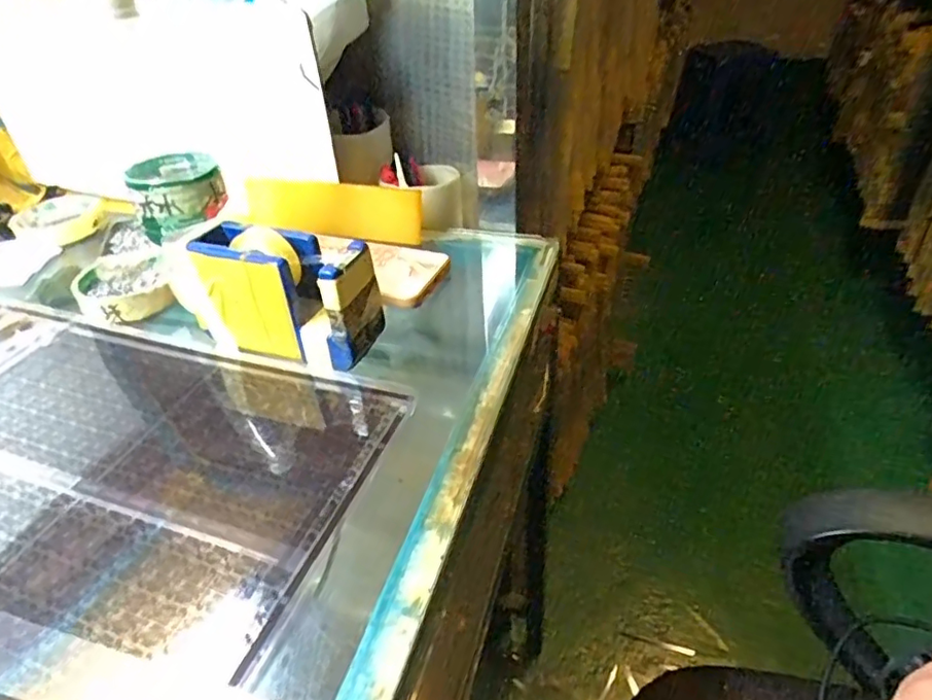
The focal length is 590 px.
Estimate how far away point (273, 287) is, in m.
0.383
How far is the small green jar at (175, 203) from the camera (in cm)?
44.0
